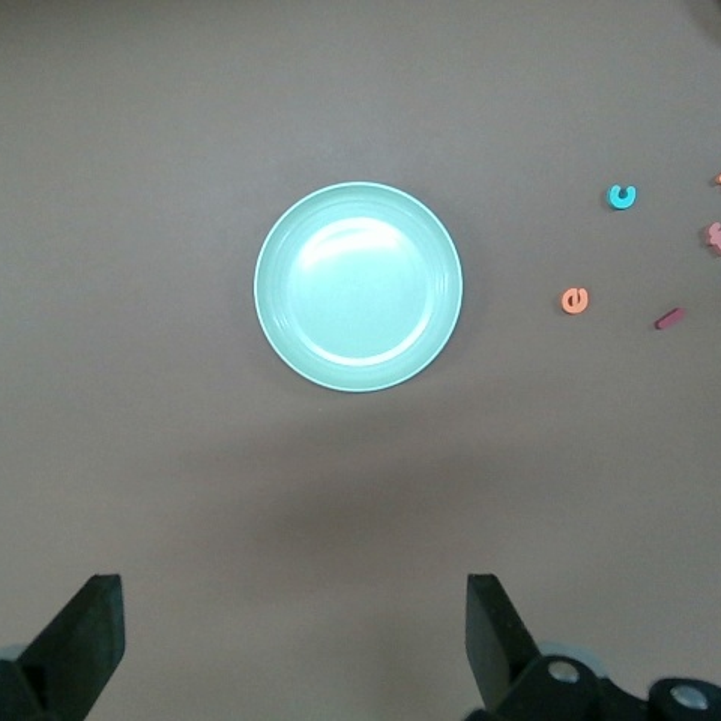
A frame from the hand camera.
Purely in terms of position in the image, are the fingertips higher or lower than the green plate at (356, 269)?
The fingertips are lower in the image.
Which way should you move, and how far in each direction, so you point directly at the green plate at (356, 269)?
I'd say 3.2 cm to the right and 12.1 cm up.
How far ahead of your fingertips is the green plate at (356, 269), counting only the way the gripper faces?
Roughly 41.6 cm ahead of the tips.
